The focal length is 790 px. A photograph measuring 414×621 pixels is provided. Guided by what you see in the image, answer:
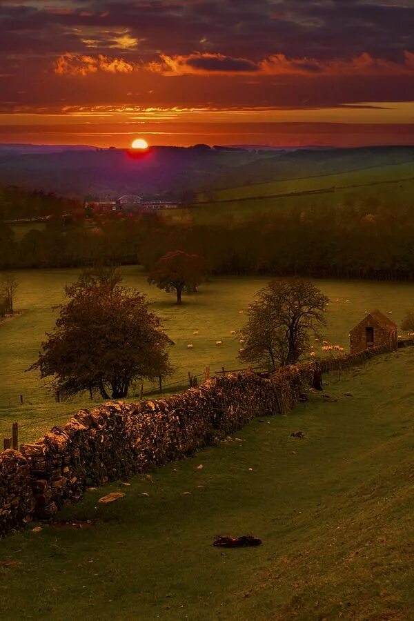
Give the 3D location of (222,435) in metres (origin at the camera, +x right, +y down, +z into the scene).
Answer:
(0.56, 4.51, 28.61)

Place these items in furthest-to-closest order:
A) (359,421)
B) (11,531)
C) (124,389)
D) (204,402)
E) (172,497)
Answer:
(124,389) > (359,421) > (204,402) > (172,497) > (11,531)

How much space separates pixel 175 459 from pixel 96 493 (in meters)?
4.63

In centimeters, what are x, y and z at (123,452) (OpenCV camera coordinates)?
(-245, 418, 2330)

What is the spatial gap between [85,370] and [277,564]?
96.0ft

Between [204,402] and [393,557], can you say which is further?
[204,402]

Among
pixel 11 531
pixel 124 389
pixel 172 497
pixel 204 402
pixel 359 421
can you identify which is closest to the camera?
pixel 11 531

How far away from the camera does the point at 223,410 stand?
1150 inches

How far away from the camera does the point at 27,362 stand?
228ft

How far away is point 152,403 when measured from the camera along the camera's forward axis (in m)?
25.1

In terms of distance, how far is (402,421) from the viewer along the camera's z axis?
32281 mm

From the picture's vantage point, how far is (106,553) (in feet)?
59.7

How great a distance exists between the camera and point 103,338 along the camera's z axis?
45.5 m

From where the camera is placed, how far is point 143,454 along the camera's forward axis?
79.4 ft

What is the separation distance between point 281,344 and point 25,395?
18535 millimetres

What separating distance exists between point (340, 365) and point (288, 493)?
23798 millimetres

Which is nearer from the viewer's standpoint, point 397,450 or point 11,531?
point 11,531

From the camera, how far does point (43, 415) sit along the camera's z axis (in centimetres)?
3666

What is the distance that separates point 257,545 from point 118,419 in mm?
6448

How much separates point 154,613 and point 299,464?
12216 millimetres

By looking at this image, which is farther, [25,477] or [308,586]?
[25,477]

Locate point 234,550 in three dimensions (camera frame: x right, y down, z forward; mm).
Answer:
(632, 5561, 18312)

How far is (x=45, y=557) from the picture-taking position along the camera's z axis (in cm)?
1739
